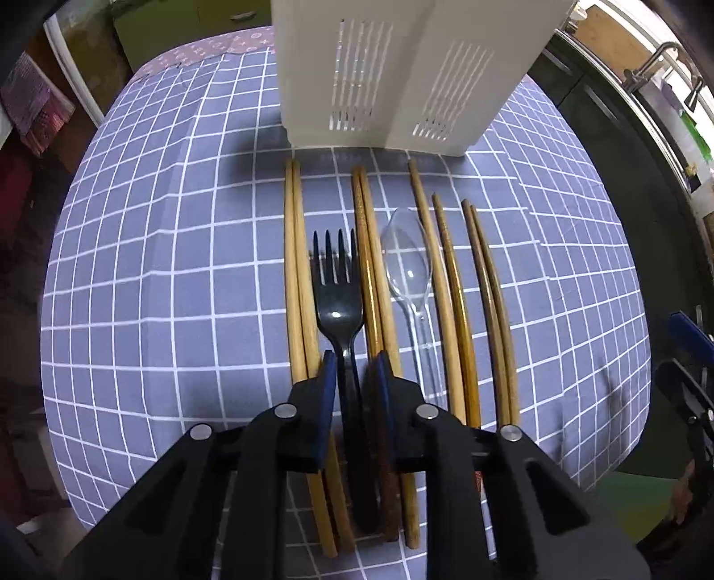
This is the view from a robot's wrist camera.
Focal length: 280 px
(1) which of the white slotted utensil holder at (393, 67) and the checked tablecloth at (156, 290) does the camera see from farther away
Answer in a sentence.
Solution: My answer is the checked tablecloth.
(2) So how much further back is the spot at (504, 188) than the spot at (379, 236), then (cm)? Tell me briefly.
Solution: About 2.5 centimetres.
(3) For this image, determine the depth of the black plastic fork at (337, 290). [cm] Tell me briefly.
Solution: Close to 14.2 centimetres.
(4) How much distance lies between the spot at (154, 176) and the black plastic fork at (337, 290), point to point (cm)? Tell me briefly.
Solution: ~16.2 centimetres
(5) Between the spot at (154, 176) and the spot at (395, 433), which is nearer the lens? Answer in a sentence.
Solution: The spot at (395, 433) is the nearer one.
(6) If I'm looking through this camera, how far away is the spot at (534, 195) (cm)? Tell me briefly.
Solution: Approximately 18.5 centimetres.
